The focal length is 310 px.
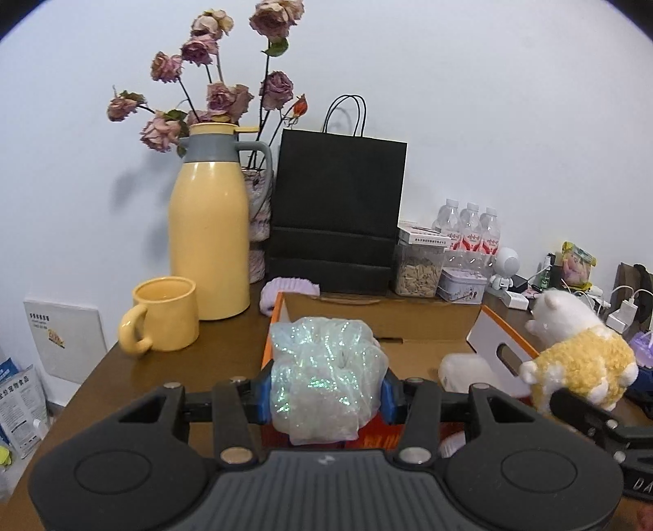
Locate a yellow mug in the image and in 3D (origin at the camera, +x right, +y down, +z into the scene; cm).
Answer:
(163,315), at (-21.1, 2.6, 35.1)

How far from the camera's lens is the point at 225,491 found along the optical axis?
4.7 cm

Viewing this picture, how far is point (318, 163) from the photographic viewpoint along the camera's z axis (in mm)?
551

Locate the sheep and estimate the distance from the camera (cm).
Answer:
(580,364), 13.4 cm

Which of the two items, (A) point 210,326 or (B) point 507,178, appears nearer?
(A) point 210,326

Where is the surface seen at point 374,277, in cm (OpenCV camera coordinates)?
(9.8, -3.5, 63.0)

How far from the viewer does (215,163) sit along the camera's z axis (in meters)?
0.402

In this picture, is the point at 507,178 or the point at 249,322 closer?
the point at 249,322

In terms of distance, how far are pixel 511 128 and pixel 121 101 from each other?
92.8 cm

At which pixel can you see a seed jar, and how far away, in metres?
(418, 274), 0.633 metres

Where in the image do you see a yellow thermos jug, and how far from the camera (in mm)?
[210,233], 419 mm

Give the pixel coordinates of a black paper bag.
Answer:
(339,213)

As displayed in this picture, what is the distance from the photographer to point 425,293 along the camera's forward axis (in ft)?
2.140

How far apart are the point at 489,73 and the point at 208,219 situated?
78.8 centimetres

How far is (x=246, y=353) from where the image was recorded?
0.394 m

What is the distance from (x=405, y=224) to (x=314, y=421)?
0.599m

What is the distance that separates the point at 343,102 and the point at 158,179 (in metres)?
0.478

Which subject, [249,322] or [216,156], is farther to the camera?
[249,322]

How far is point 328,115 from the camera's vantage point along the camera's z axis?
1.927ft

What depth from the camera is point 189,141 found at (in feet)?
1.283

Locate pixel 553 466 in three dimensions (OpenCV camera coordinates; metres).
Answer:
(0.051, 0.038, 0.045)

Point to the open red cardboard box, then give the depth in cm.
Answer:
(384, 323), 45.1 cm

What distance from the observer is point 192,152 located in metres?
0.392
